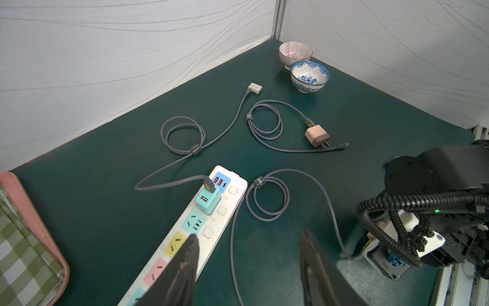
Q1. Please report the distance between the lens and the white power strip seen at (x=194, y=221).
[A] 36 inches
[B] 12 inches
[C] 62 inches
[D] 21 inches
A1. B

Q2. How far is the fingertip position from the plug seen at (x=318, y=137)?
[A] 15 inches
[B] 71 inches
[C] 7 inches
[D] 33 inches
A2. A

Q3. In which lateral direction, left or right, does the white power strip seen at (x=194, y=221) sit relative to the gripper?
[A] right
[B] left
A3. B

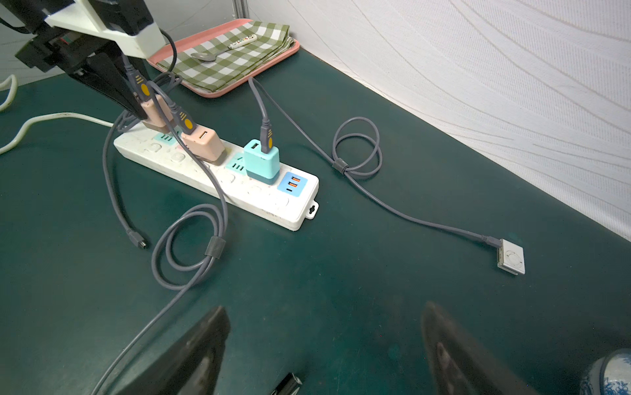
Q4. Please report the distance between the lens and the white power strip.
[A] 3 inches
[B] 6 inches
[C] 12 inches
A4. C

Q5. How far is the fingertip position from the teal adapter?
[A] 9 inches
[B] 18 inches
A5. A

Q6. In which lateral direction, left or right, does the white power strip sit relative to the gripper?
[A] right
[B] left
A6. B

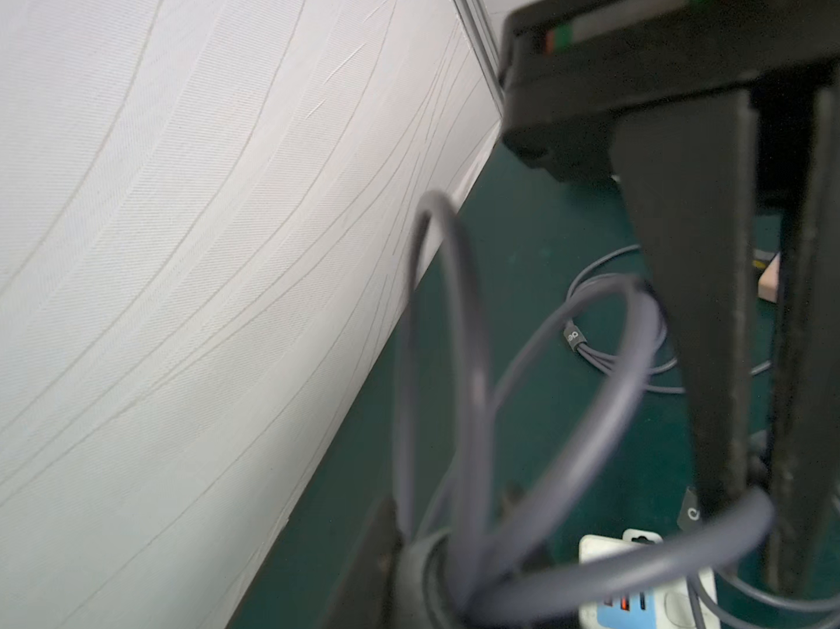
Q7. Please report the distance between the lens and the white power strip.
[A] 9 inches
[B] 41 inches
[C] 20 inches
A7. A

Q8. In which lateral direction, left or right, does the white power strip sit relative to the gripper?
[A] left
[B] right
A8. B

